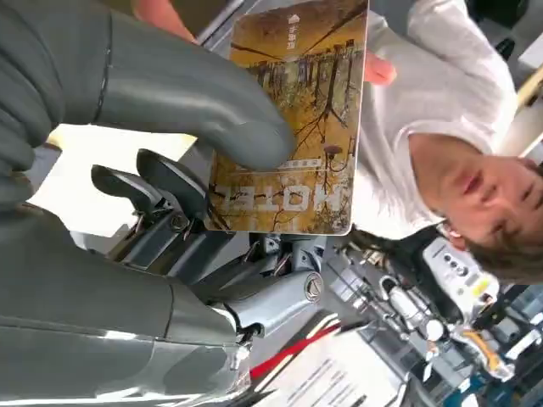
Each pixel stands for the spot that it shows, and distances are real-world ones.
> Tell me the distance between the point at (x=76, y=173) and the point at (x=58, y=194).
The distance is about 4 centimeters.
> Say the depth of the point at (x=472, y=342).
Its depth is about 166 centimeters.
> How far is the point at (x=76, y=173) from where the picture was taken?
It's 50 centimeters away.
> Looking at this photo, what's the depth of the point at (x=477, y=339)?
165 centimeters.
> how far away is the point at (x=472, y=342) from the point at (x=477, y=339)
My estimate is 3 centimeters.
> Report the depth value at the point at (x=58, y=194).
I'd estimate 50 centimeters.
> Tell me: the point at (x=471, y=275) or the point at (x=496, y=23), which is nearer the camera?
The point at (x=471, y=275) is closest.
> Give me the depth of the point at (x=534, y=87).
About 233 centimeters.
